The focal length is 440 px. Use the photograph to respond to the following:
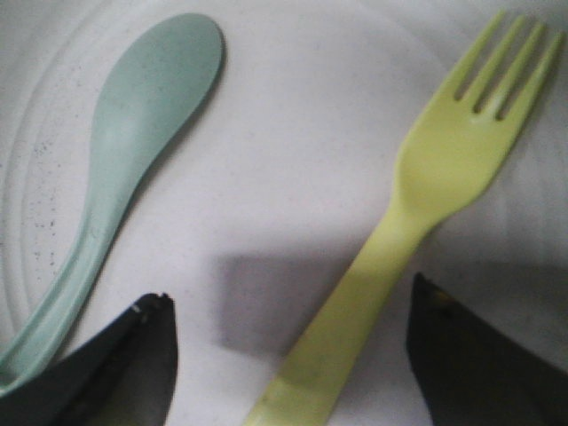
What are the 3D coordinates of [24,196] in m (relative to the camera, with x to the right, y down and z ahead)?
(-0.100, -0.002, 0.172)

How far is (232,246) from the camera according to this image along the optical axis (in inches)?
5.86

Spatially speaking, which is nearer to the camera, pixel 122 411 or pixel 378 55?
pixel 122 411

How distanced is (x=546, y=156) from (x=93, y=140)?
144 millimetres

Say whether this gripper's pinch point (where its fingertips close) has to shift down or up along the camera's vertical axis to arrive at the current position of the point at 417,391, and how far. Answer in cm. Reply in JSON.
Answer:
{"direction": "down", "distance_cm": 2.3}

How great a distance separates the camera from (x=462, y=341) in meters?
0.09

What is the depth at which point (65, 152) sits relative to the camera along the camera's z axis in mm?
168

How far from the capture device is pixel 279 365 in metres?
0.14

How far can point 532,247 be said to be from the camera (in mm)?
119

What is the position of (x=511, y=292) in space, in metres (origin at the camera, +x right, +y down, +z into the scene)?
(0.063, 0.024, 0.120)

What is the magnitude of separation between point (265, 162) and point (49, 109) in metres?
0.09

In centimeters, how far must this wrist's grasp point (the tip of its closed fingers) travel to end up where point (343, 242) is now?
3.3

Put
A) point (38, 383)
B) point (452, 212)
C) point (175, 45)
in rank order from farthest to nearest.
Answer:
point (175, 45), point (452, 212), point (38, 383)

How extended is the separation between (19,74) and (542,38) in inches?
6.74

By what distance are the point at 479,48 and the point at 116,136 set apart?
0.379ft

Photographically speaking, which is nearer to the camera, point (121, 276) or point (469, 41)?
point (469, 41)

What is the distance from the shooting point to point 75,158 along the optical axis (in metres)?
0.17

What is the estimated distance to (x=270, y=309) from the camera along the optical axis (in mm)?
145

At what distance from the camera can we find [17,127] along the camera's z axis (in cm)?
16.7

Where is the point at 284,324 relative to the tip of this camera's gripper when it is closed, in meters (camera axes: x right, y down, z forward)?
(-0.002, 0.008, 0.026)

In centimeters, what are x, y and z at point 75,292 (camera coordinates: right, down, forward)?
(-7.6, 3.3, 16.2)

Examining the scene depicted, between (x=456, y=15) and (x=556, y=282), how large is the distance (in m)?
0.08

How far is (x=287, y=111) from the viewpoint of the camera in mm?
143

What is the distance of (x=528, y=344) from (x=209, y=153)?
0.11 m

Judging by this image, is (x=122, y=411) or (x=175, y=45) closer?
(x=122, y=411)

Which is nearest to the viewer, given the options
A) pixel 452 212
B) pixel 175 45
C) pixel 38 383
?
pixel 38 383

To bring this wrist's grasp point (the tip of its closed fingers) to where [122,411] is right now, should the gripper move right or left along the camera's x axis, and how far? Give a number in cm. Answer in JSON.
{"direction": "left", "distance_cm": 3.4}
